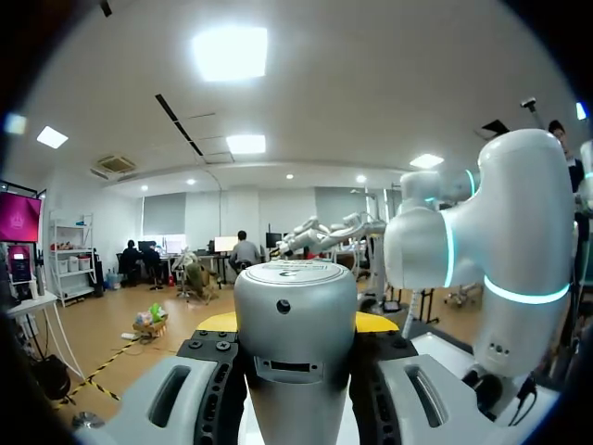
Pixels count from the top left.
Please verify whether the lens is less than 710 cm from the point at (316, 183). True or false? True.
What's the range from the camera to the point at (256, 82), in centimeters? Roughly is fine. 150 cm.
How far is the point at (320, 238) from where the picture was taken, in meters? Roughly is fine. 1.55 m.
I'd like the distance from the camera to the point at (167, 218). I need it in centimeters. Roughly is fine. 423 cm.
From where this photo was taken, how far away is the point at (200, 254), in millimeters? 4294 mm.
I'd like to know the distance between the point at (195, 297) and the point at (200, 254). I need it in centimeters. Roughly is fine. 127 cm.
